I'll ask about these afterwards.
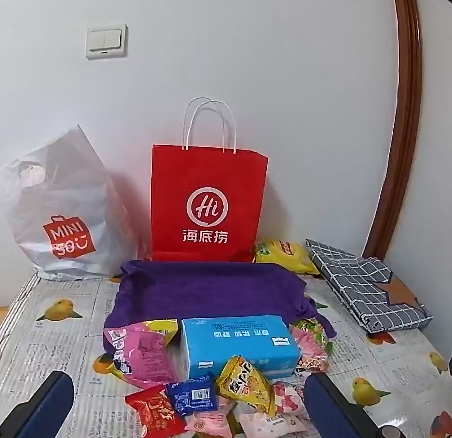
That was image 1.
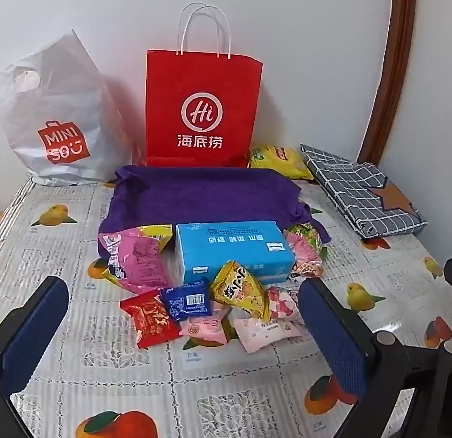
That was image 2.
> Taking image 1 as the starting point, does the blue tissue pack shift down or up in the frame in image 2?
up
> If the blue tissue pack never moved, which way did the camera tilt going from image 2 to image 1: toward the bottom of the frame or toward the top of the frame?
toward the top of the frame
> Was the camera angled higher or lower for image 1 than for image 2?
higher
